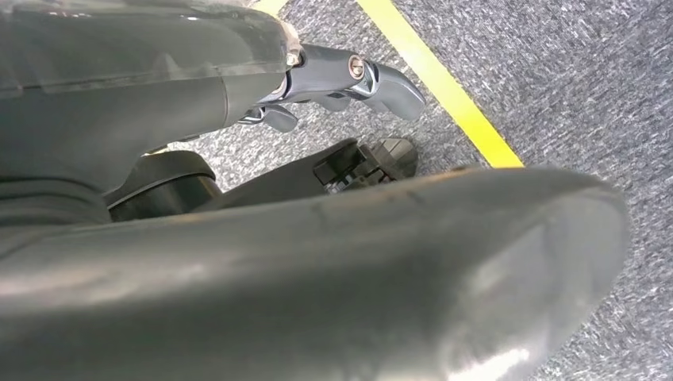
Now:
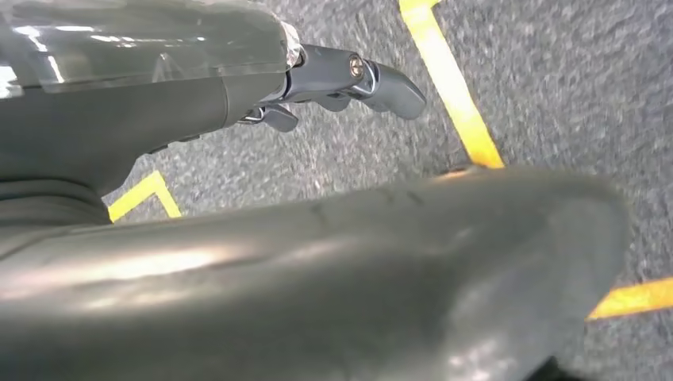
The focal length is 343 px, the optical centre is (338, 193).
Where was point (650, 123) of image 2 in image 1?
[512, 91]
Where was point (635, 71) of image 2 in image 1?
[496, 49]
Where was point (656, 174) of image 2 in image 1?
[522, 132]
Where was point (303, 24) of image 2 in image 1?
hidden
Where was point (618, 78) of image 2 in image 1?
[485, 56]
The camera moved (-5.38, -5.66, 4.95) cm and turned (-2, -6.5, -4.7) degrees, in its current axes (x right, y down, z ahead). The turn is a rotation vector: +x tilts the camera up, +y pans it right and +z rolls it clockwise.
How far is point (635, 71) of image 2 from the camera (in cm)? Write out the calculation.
Same point in image 1: (496, 49)
Lens distortion: small
With the camera's turn undone = (496, 49) rotated by (2, 6.5, 4.7) degrees = (562, 41)
Shift in x = 562 − 635 = -73 px
Pixels from centre = 562 − 338 = 224 px
Depth = (focal length × move right − pixels from centre × move ahead) ÷ shift = (343 × (-5.38) − 224 × 4.95) ÷ (-73) = (-1845.34 − 1108.8) ÷ (-73) = -2954.14 ÷ (-73) = 40.5 cm
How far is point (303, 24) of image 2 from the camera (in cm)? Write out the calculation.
Same point in image 1: hidden, so can't triangulate
Depth by eye ≈ 53.9 cm
